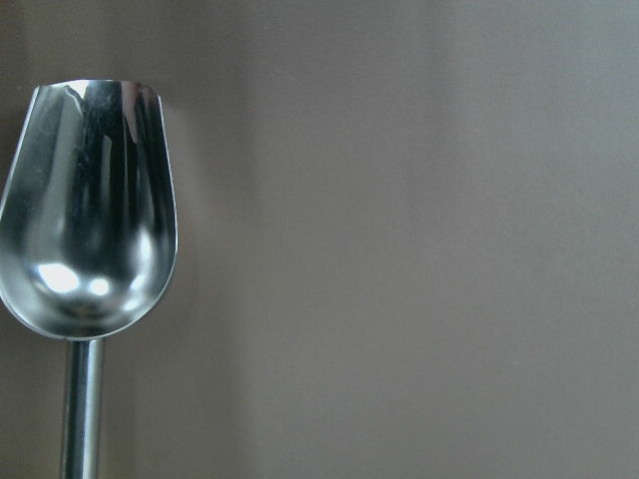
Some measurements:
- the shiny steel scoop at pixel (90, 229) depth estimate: 263 millimetres
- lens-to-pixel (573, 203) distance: 296 millimetres
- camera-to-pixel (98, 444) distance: 251 millimetres
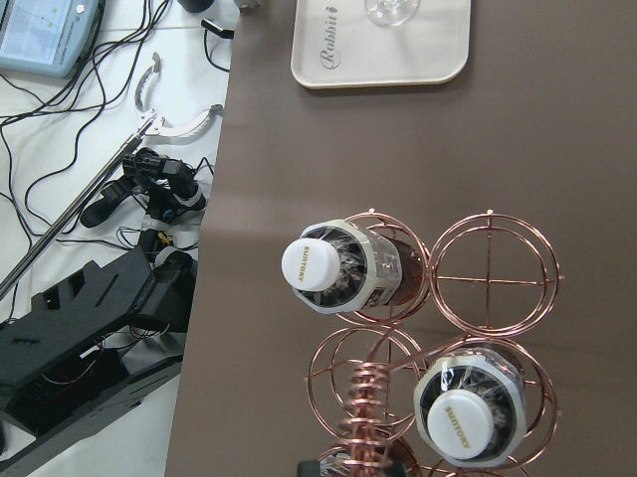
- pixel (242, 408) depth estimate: 573 millimetres
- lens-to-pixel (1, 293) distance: 775 millimetres
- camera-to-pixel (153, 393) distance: 717 millimetres
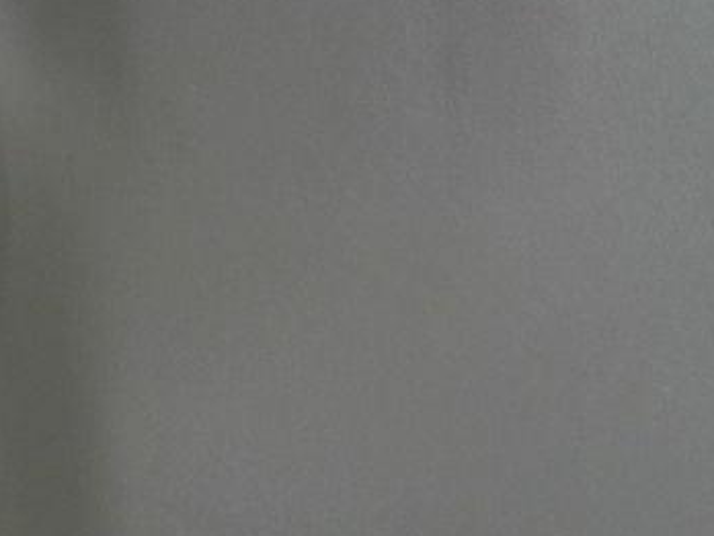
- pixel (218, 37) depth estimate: 279 millimetres
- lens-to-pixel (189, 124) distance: 283 millimetres
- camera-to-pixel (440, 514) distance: 317 millimetres
